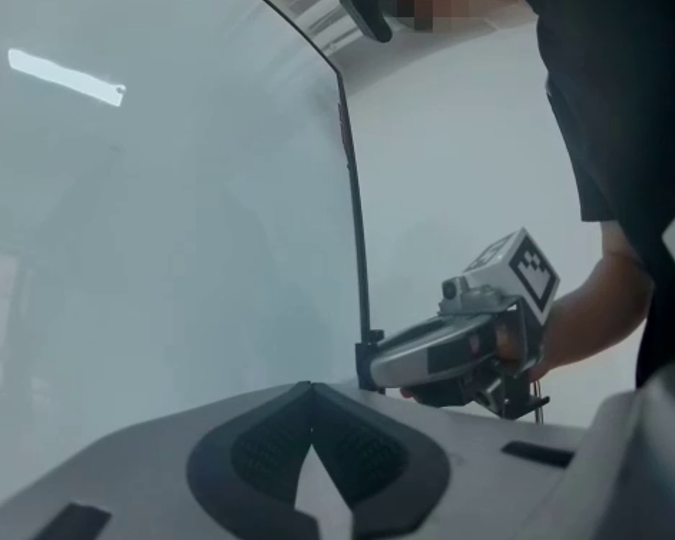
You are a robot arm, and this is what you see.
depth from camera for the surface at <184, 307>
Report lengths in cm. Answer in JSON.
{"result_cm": 34}

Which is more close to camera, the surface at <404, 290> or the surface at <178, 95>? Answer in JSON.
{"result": "surface at <178, 95>"}

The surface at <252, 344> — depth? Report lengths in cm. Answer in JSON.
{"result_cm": 44}

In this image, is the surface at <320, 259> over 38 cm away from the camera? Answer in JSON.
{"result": true}

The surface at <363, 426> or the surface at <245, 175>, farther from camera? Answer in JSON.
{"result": "surface at <245, 175>"}

